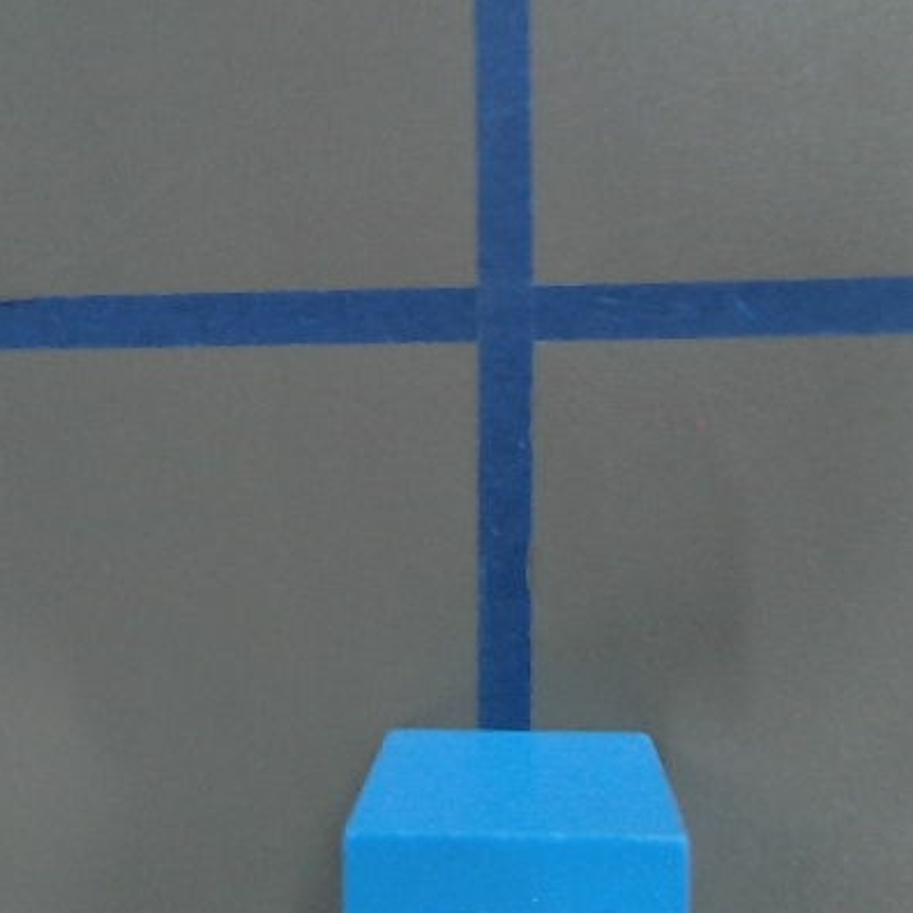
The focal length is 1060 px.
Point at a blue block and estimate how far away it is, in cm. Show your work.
Position in the image: (506, 854)
Edge pixels: (344, 853), (688, 853)
Apparent span = 688 - 344 = 344 px
Physical span ≈ 4.9 cm
Depth = focal length · physical span / apparent span = 1060 · 4.9 / 344 = 15.1 cm
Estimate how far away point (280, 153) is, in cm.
22.6
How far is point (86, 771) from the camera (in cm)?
23.6
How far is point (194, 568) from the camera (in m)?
0.231
